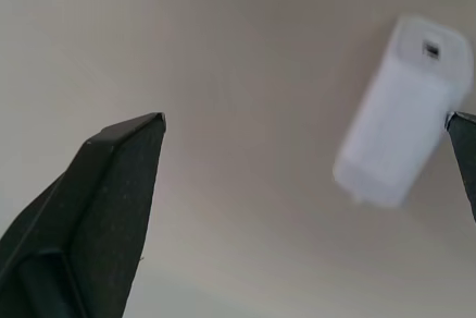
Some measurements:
- How wide must the gripper open to fit around the white charger? Answer in inches. A rough figure will do.
- 1 in
- Estimate the physical length of the white charger from the picture. Answer in inches. A rough figure will do.
- around 2 in
